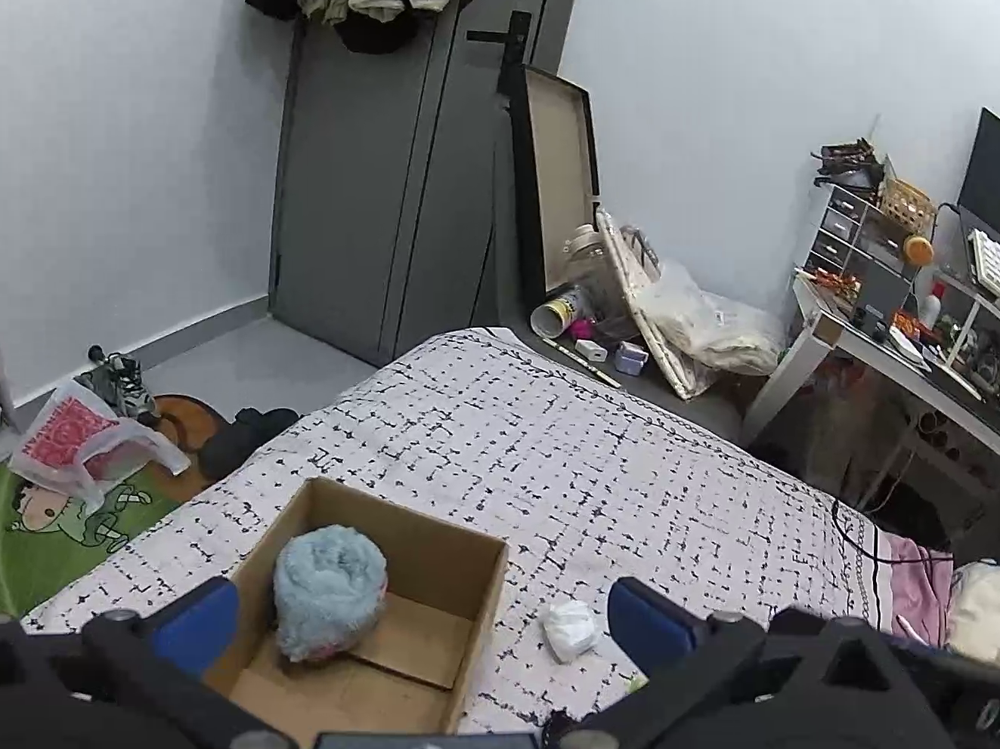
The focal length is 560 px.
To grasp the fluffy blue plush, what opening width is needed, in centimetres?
7.6 cm

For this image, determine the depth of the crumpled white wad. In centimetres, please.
40.8 cm

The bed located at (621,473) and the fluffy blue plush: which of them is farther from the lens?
the bed

